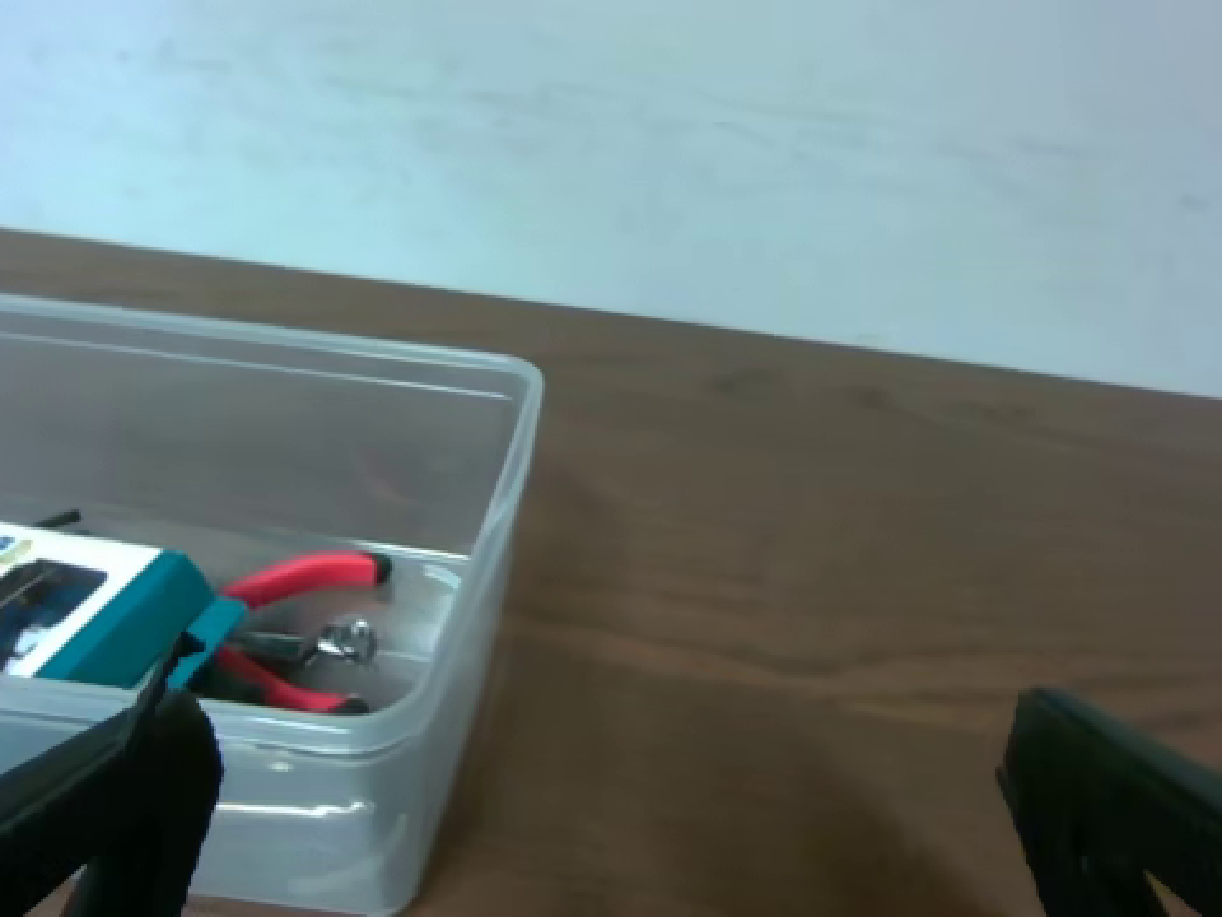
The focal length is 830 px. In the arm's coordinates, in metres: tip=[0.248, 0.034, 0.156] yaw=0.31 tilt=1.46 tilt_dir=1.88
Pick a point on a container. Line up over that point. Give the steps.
Container: pixel (245, 444)
Spot straight below the gripper: below the picture
Gap right in the picture ≈ -0.147 m
Gap up in the picture ≈ 0.236 m
Picture right, in the arm's axes = (cos(yaw), sin(yaw)) = (cos(0.31), sin(0.31)) = (0.952, 0.305)
Picture up, in the arm's axes = (-sin(yaw), cos(yaw)) = (-0.305, 0.952)
Move = gap right * picture right + gap up * picture up = -0.147 * (0.952, 0.305) + 0.236 * (-0.305, 0.952) = (-0.212, 0.180) m
New position = tip + move = (0.248, 0.034) + (-0.212, 0.180) = (0.036, 0.214) m
Distance to move = sqrt((-0.212)^2 + 0.180^2) = 0.278 m
Lined up to begin with (within 0.02 m)? 0.278 >= 0.02, so no
